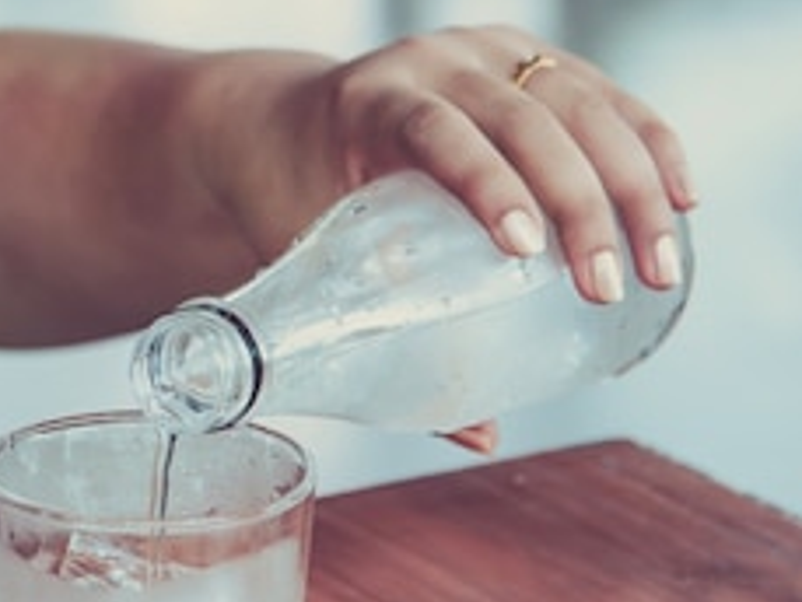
Query: Find the true width of the clear glass bottle. Give it in metres. Return JSON.
Result: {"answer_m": 0.07}
